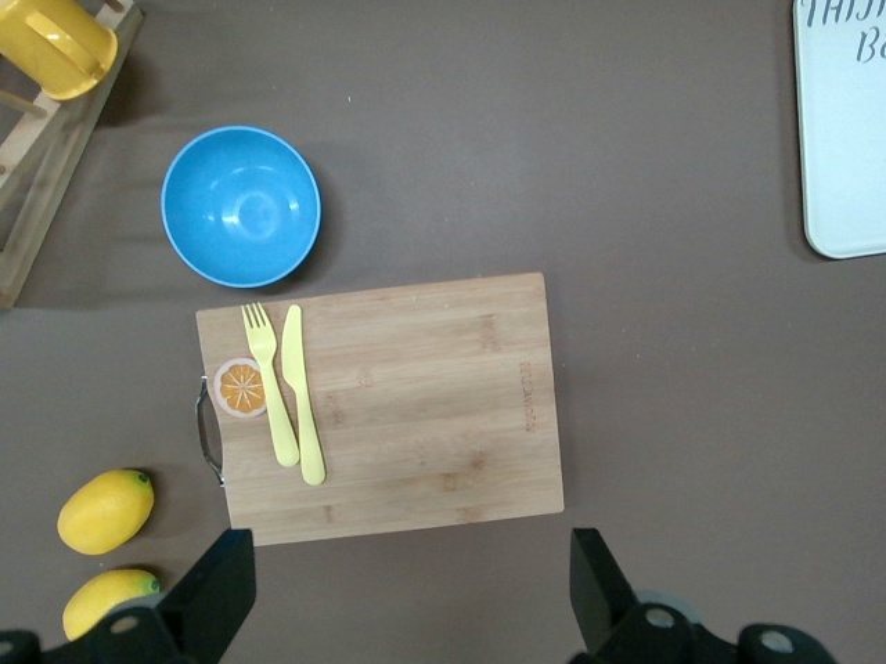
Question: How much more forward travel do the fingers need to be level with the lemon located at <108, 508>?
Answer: The lemon located at <108, 508>: 30.6 centimeters.

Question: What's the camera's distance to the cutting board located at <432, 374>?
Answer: Approximately 50.9 centimeters.

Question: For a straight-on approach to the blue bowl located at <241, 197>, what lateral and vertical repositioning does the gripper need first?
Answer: Shift 17.8 centimeters to the left and 16.2 centimeters up.

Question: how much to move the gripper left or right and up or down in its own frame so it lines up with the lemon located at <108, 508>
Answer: The in-plane displacement from the gripper axis to the lemon located at <108, 508> amounts to 29.6 centimeters to the left and 11.9 centimeters down.

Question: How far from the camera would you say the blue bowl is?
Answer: I'd say 48.6 centimeters.

